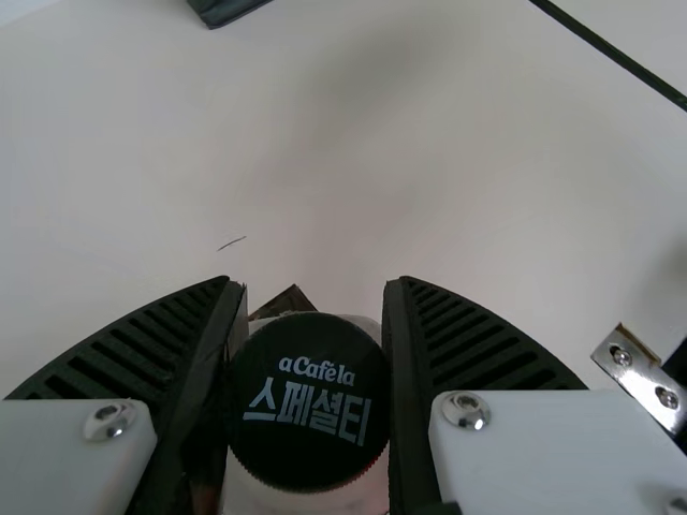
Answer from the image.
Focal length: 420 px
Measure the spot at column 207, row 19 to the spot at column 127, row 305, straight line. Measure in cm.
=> 28.0
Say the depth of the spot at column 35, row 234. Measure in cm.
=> 31.7
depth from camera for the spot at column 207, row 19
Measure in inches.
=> 15.7
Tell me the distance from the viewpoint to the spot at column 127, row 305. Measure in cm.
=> 30.0
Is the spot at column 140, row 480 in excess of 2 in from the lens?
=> Yep
